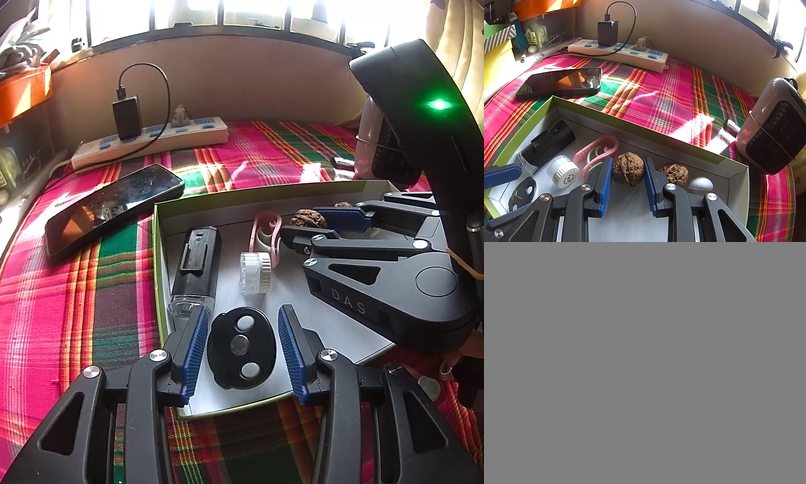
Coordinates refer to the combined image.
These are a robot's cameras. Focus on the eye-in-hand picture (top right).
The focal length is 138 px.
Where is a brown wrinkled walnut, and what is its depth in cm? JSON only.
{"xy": [628, 172], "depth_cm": 10.2}
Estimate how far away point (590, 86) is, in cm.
20.1
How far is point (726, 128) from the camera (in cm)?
18.6
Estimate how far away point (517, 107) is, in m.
0.177
